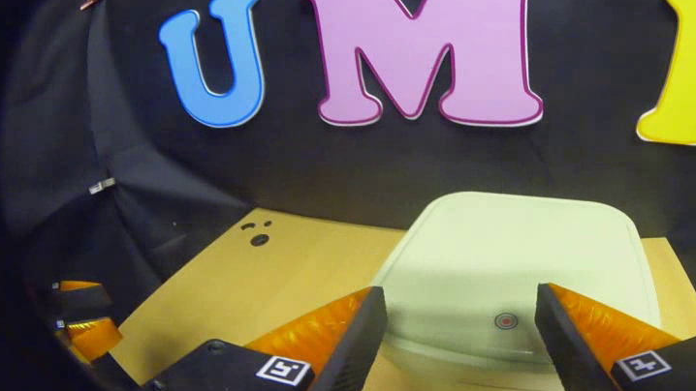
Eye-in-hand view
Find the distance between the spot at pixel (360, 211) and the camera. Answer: 69.4 centimeters
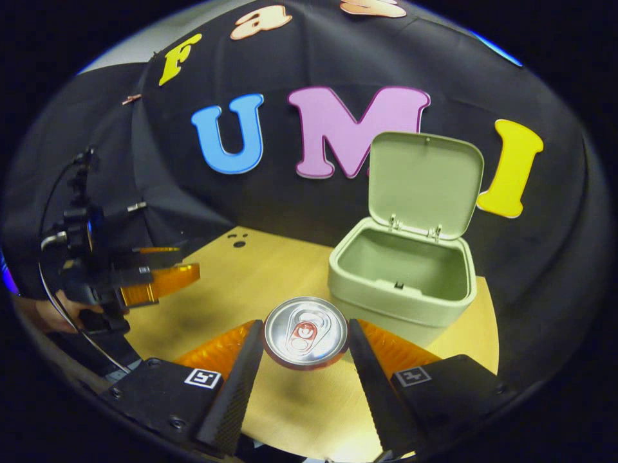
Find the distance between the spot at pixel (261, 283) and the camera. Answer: 60.5 centimeters
